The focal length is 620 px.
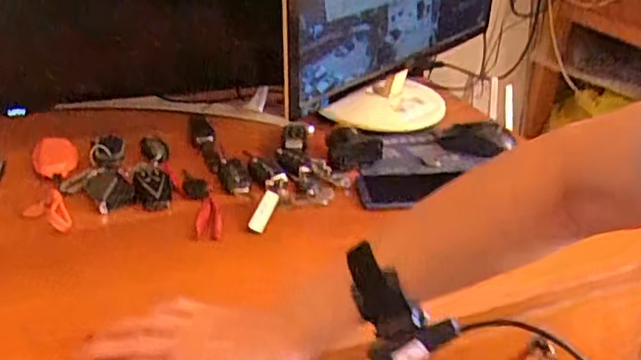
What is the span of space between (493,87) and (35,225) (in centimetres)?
79.0

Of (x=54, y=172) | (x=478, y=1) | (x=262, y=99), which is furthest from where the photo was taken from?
(x=478, y=1)

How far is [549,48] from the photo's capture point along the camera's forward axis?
3.903 feet

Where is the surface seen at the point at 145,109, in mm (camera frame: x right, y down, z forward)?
(-266, -108, 948)

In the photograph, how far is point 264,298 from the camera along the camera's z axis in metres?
0.646

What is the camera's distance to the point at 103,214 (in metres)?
0.689

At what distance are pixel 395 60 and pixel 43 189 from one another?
0.487 m

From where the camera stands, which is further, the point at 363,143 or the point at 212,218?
the point at 363,143

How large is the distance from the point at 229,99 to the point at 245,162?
192 mm

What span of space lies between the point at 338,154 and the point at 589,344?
36.3 centimetres

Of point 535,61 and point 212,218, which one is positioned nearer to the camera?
point 212,218

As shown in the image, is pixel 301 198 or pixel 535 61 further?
pixel 535 61

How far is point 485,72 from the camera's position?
1116 mm

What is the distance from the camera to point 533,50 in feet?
3.854

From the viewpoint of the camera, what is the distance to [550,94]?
4.117ft

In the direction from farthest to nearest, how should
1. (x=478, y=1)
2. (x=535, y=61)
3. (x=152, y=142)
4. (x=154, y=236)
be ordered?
(x=535, y=61)
(x=478, y=1)
(x=152, y=142)
(x=154, y=236)

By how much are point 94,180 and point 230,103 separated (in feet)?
0.889

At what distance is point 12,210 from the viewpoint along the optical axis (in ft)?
2.249

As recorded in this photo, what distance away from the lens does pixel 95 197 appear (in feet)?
2.324

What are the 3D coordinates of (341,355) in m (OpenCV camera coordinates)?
(0.018, 0.151, 0.535)

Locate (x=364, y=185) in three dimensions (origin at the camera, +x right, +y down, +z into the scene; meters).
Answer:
(0.054, 0.007, 0.759)

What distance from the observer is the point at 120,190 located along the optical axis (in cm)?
70.0

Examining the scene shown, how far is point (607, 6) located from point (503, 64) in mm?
193
